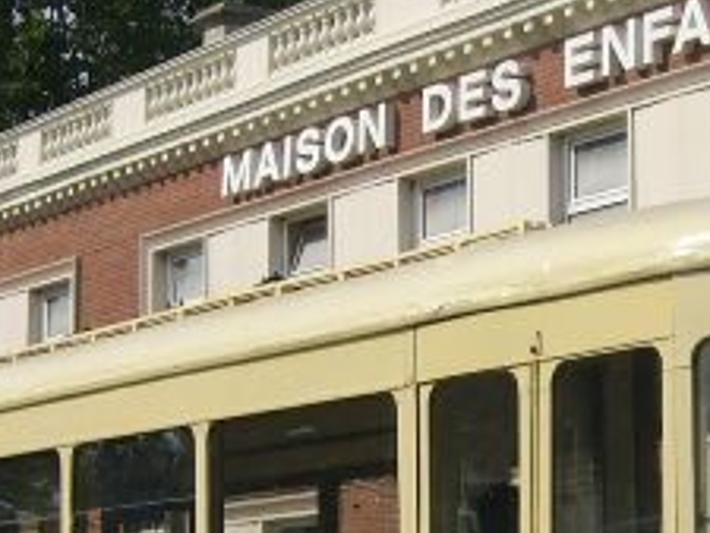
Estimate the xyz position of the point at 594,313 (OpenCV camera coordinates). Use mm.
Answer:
(824, 161, 8627)

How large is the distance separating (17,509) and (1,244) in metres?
18.6

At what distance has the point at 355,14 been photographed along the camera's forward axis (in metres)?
24.2

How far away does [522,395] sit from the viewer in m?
8.85

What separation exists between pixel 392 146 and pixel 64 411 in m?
11.9

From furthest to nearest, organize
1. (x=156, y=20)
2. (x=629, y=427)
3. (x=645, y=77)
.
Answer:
1. (x=156, y=20)
2. (x=645, y=77)
3. (x=629, y=427)

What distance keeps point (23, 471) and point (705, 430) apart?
461cm

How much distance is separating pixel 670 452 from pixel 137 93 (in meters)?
20.1

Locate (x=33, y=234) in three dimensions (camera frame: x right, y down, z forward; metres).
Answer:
(-3.71, -0.36, 29.59)

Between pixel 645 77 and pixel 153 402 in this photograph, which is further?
pixel 645 77

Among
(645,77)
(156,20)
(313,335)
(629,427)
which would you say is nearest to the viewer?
(629,427)

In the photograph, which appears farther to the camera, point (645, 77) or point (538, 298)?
point (645, 77)

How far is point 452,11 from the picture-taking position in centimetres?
2243

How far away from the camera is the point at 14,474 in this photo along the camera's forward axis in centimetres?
1198

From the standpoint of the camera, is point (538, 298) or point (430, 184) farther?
point (430, 184)

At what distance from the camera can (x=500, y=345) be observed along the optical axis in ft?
29.5

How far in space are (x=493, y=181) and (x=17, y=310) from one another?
961 cm

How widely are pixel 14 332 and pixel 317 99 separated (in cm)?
718

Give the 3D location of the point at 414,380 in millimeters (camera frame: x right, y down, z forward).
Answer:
(223, 423, 9390)

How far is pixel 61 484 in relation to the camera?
11.6m

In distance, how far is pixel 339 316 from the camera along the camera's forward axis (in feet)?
32.4

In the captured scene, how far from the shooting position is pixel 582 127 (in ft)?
68.6

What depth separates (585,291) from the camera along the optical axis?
869cm
